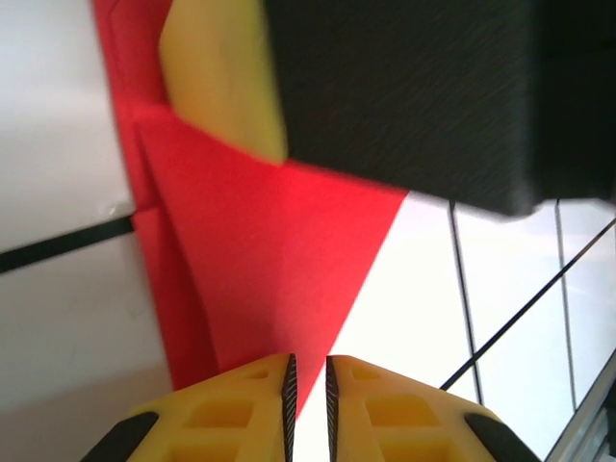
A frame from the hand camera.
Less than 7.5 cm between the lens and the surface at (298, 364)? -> Nope
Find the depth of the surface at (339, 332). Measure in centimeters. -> 11.7
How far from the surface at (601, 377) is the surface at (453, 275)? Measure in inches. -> 8.4
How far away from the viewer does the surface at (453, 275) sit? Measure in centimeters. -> 15.4
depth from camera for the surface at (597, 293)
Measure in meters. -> 0.259
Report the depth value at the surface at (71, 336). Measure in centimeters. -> 7.5
